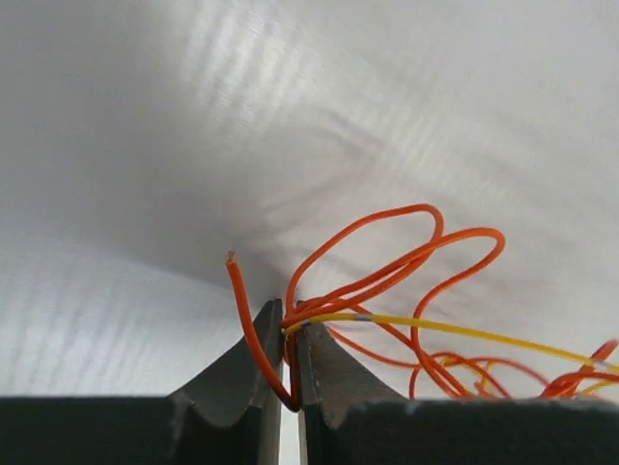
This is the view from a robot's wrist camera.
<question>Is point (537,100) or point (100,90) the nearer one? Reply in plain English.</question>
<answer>Of point (537,100) and point (100,90), nearest the camera position is point (100,90).</answer>
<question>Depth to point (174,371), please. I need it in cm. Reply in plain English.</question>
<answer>Relative to the camera, point (174,371) sits at a depth of 14.3 cm.</answer>
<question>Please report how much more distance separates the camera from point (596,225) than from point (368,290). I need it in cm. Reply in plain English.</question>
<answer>The camera's distance to point (596,225) is greater than its distance to point (368,290) by 4.1 cm.</answer>
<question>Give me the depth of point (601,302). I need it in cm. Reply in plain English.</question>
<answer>From the lens, point (601,302) is about 22.0 cm away.</answer>
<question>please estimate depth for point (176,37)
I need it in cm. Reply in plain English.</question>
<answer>Along the camera's viewing axis, point (176,37) is 10.0 cm out.</answer>
